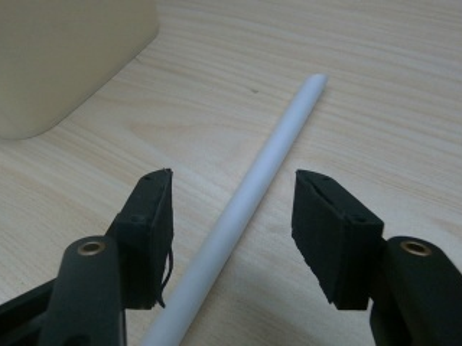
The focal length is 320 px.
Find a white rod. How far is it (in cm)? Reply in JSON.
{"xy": [247, 191], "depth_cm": 14.2}
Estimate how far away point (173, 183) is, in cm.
15.5
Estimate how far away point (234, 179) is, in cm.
15.4
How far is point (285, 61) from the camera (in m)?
0.20
